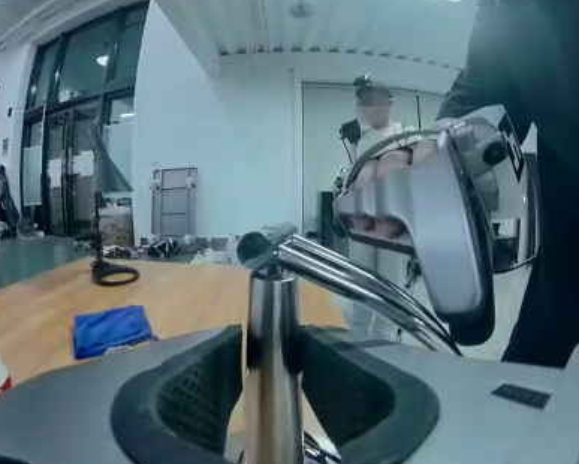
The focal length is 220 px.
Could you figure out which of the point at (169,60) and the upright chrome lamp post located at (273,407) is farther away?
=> point at (169,60)
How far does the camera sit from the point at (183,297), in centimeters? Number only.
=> 55
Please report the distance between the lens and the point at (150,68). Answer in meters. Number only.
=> 2.36
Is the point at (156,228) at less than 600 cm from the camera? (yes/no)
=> yes
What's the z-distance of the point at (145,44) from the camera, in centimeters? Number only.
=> 228
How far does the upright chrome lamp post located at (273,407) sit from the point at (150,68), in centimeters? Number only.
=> 382
